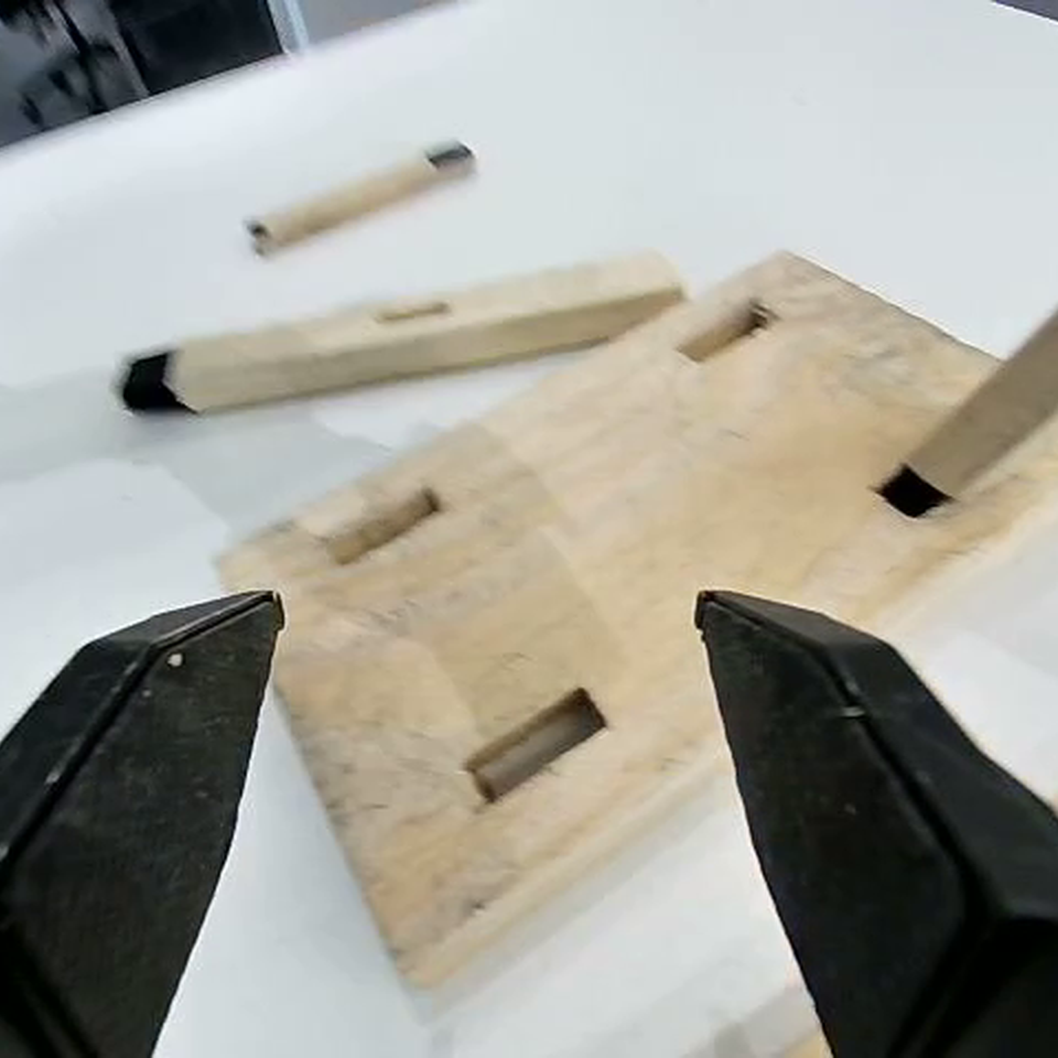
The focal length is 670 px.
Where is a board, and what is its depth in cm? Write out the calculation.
Pixel: (490, 594)
Endpoints: (315, 779), (951, 339)
Size in the image = sqrt((951 - 315)**2 + (779 - 339)**2) = 773 px
True size ~ 23.5 cm
Depth = focal length * true size / size in the image = 670 * 23.5 / 773 = 20.4 cm
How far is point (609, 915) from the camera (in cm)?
16.2
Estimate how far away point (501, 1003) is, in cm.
15.3
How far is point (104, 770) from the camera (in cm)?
6.1
